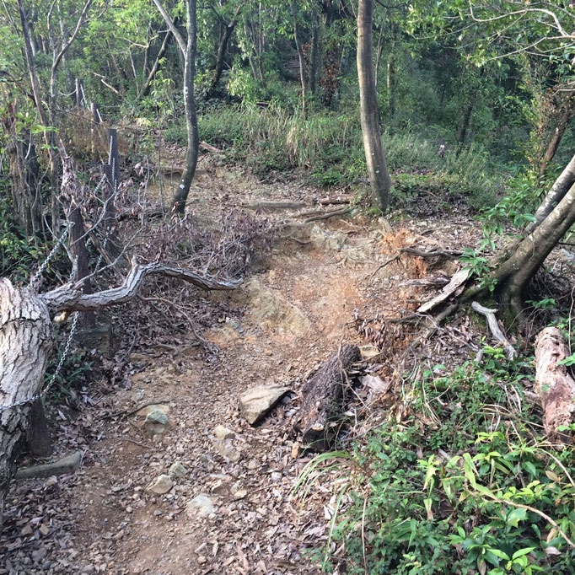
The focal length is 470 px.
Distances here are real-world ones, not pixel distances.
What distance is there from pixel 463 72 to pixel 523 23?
7608 mm

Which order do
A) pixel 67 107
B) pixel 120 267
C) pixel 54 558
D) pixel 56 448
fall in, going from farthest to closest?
pixel 67 107
pixel 120 267
pixel 56 448
pixel 54 558

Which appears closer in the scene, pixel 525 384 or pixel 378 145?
pixel 525 384

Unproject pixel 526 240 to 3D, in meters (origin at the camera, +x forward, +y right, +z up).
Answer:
(4.05, 2.08, 0.41)

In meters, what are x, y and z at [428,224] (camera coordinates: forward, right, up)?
(6.44, 1.95, 0.87)

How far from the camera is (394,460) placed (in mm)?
2922

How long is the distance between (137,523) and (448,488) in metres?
2.14

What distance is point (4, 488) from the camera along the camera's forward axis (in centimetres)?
261

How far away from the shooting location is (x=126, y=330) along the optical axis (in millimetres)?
5145

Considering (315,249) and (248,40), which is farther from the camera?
(248,40)

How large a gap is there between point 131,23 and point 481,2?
24.1 feet

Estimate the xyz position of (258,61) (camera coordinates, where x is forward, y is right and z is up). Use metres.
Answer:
(12.54, -0.78, 6.08)

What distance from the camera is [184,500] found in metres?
3.41

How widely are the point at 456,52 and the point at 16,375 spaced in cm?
1495

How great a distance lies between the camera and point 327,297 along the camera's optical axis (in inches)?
227

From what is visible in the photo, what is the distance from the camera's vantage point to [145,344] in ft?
16.7

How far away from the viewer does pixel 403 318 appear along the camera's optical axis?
14.4 ft

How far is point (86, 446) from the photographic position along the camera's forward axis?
3.92m

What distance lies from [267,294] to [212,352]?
1.13 m

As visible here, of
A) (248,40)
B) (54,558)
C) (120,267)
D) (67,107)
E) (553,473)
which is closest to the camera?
(553,473)

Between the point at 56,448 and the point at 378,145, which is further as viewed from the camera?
the point at 378,145

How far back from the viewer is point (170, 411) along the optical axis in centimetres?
431

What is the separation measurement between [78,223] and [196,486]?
2674mm
